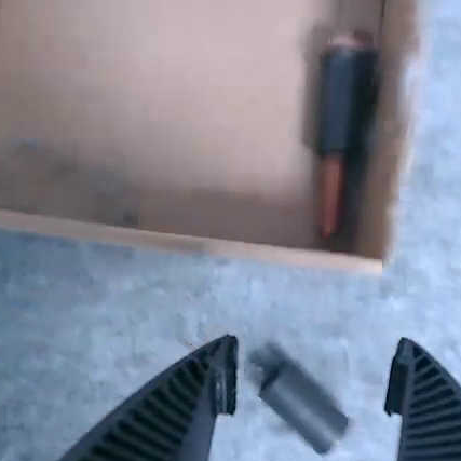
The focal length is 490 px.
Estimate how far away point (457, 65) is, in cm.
19.2
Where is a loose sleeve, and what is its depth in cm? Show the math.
Position in the image: (299, 402)
Endpoints: (251, 353), (339, 438)
Span in the image = sqrt((339 - 251)^2 + (438 - 353)^2) = 122 px
Physical span ≈ 4.6 cm
Distance from the camera = focal length * physical span / span in the image = 490 * 4.6 / 122 = 18.5 cm
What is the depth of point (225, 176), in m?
0.191
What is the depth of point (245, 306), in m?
0.192
